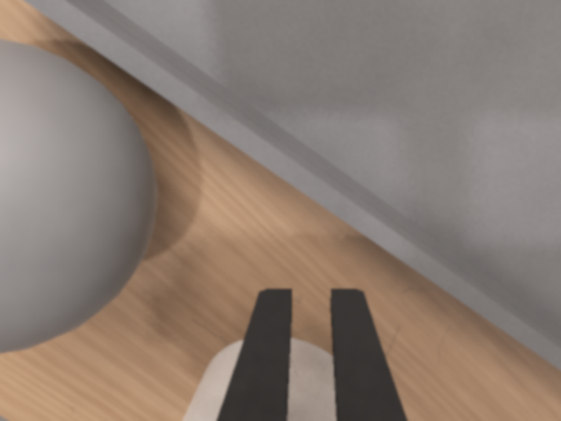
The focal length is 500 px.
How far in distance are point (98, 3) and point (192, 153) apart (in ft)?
0.120

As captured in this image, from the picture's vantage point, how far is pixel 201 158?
11.9cm

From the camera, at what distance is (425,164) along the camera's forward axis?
0.360ft

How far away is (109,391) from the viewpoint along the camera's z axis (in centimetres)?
16.2

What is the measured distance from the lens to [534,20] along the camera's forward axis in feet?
0.305

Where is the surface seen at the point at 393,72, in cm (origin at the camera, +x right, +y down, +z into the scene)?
(2.3, -2.8, 10.1)

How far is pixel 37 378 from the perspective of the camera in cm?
16.3

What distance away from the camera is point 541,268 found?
11.9cm

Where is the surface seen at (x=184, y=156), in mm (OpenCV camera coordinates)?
(-23, -13, 119)

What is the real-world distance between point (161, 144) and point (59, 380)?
92 mm

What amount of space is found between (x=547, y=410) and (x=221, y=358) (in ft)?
0.319

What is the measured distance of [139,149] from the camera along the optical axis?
9.3 centimetres

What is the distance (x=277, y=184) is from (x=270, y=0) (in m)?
0.041

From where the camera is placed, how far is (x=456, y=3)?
93 mm
